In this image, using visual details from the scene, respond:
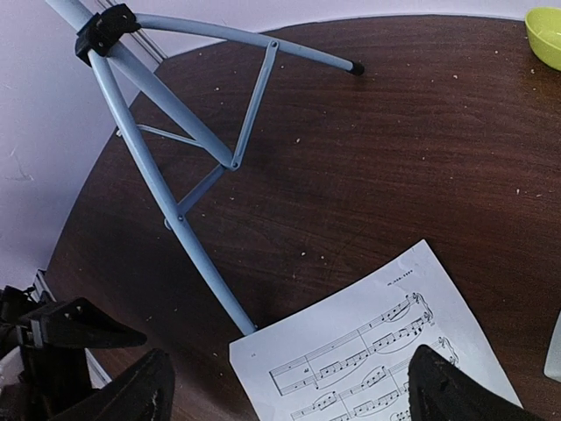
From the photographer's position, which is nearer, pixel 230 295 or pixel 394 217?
pixel 230 295

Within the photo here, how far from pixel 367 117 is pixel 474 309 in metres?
0.246

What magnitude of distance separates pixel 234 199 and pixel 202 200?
58mm

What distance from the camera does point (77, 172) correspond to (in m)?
0.673

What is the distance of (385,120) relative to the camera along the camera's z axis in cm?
33.1

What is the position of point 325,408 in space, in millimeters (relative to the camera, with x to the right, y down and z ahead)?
(36, 178, 223)

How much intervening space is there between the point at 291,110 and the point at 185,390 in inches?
15.45

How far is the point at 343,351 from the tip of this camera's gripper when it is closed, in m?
0.172

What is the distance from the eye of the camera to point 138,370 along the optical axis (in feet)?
0.242

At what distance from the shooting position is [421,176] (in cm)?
28.2

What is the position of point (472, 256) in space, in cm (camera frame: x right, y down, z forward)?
(16.7, 4.3, 22.8)

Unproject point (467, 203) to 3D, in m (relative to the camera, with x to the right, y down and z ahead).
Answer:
(0.176, -0.005, 0.249)

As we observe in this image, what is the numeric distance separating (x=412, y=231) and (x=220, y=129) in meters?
0.334

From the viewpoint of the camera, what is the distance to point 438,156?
0.282 meters

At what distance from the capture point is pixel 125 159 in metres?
0.580

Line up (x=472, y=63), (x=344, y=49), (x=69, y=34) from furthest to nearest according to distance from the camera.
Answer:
(x=69, y=34), (x=344, y=49), (x=472, y=63)

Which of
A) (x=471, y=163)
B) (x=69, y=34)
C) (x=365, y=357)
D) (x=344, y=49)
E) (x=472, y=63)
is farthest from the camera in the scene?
(x=69, y=34)

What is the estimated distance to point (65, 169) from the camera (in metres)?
0.639

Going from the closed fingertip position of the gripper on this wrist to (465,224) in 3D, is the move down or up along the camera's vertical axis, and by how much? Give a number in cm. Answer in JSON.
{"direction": "up", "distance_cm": 3.9}

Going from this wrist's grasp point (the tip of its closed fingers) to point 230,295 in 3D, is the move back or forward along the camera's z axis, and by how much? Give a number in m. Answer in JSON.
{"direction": "forward", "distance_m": 0.151}

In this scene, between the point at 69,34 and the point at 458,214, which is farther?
the point at 69,34

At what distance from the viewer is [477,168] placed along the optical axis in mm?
257

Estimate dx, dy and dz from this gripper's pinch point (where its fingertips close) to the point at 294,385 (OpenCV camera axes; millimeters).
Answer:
(7, 107, 148)

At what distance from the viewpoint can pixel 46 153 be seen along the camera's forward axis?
58.6cm

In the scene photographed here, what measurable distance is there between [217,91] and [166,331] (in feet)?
1.377

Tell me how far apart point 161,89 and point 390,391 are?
336 mm
